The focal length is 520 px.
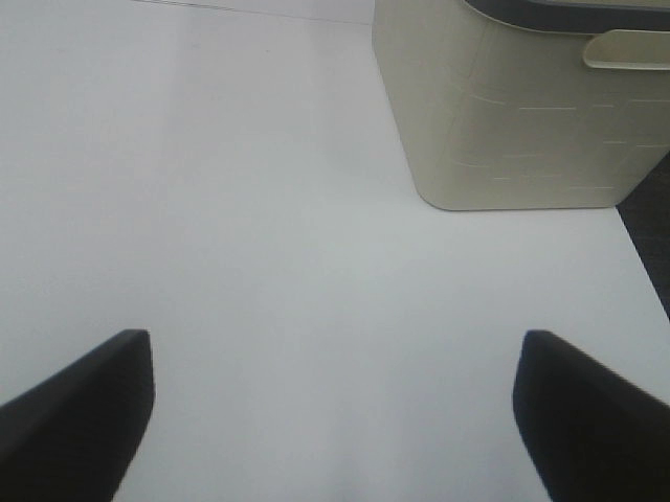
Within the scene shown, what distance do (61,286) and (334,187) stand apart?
23.8 cm

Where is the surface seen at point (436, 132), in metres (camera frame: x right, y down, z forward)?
(0.082, -0.082, 0.427)

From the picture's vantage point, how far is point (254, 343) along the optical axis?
0.38 metres

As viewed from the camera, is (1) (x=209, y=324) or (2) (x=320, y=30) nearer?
(1) (x=209, y=324)

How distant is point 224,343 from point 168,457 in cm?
8.1

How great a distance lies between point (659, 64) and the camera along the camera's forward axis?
35.7cm

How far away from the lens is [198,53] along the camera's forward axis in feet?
2.00

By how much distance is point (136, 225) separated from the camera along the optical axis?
43.8 centimetres

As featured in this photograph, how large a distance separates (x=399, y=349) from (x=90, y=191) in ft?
0.97

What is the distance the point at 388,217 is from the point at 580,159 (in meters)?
0.16

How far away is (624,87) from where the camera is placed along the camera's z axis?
0.37 metres

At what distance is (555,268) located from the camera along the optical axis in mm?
444

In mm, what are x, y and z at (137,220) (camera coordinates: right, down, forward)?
(-166, -11, 441)

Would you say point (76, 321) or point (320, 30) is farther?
point (320, 30)

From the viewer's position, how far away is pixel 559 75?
1.174 feet

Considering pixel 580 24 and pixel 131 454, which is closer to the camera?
pixel 131 454

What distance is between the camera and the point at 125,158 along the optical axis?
488 mm
